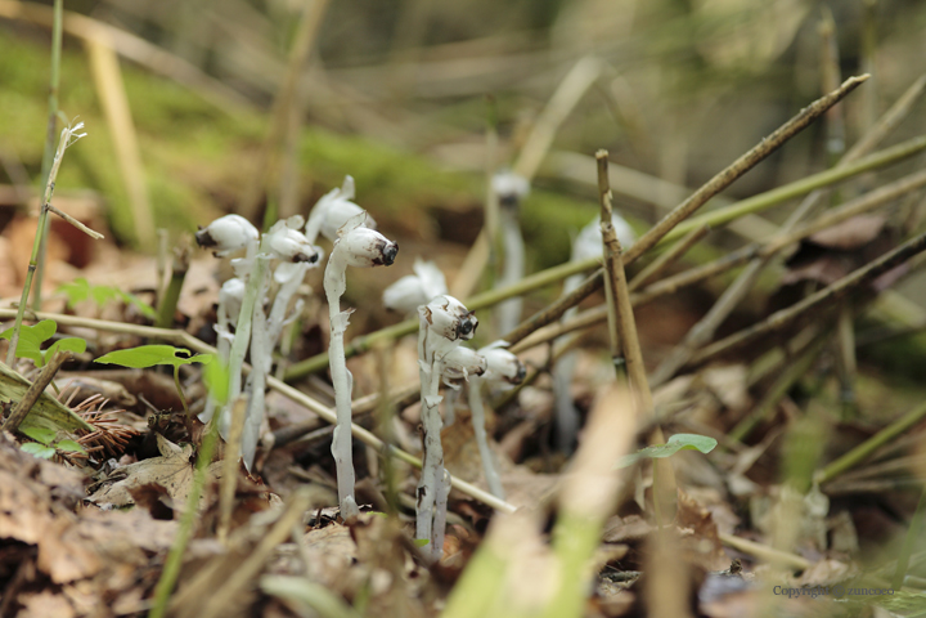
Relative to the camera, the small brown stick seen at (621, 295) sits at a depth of 10.6 inches.
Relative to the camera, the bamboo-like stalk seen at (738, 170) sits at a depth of 10.6 inches.
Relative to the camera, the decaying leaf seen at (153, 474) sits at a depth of 9.3 inches.
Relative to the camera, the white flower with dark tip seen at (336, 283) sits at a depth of 9.7 inches.
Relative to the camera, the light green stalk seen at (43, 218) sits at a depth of 9.8 inches.
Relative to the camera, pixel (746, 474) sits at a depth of 14.7 inches.
